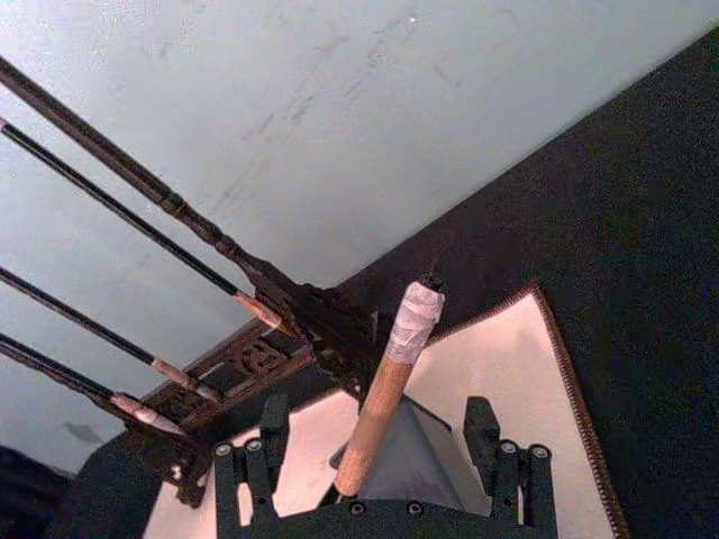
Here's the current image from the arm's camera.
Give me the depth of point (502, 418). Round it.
Relative to the camera, point (502, 418) sits at a depth of 25 cm.

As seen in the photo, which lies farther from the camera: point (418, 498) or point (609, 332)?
In terms of distance to the camera, between point (418, 498) and point (609, 332) the larger belongs to point (609, 332).

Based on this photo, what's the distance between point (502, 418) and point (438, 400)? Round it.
The real-world distance between point (502, 418) and point (438, 400) is approximately 5 cm.

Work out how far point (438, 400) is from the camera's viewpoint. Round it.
The range from the camera to point (438, 400) is 30 cm.

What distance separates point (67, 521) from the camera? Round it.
The depth of point (67, 521) is 73 cm.

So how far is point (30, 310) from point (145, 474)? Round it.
From point (30, 310) to point (145, 474) it is 27 cm.

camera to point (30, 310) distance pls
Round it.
The distance between the lens and point (30, 310) is 60 cm.

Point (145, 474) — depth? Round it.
Point (145, 474) lies at roughly 60 cm from the camera.

